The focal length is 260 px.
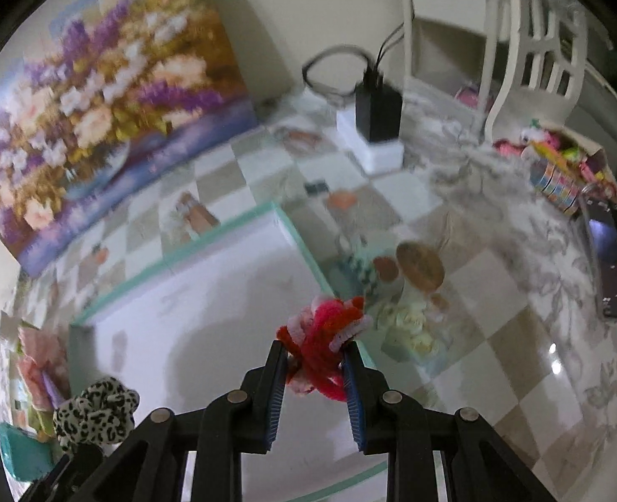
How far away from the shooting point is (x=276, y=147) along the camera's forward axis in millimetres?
332

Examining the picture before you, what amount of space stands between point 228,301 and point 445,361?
0.19 metres

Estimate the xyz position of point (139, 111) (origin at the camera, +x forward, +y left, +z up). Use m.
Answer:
(0.287, 0.253, 0.220)

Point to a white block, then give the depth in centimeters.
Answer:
[382,157], 27.0 centimeters

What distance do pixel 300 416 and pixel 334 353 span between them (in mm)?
97

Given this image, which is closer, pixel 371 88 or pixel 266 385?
pixel 266 385

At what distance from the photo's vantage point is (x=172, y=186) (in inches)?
13.12

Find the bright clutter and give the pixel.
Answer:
(558, 168)

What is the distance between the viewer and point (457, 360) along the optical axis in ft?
0.54

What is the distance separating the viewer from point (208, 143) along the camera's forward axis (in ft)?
1.20

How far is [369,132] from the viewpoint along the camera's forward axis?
0.833 feet

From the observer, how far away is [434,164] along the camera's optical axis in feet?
0.93

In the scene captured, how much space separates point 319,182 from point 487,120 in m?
0.29

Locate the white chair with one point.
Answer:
(533,64)

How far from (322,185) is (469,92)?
49.8 centimetres

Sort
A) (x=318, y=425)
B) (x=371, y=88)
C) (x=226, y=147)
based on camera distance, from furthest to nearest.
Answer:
(x=226, y=147) > (x=371, y=88) > (x=318, y=425)

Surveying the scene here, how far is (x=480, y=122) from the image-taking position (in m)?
0.34

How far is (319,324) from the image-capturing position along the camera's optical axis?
4.02 inches

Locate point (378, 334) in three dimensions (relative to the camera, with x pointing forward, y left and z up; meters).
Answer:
(0.187, -0.054, -0.064)

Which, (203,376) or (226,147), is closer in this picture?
(203,376)
